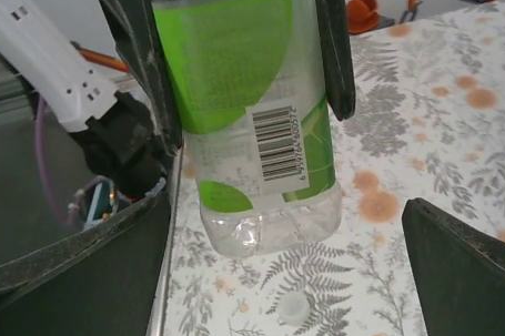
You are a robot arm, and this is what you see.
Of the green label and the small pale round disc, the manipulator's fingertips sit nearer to the green label.
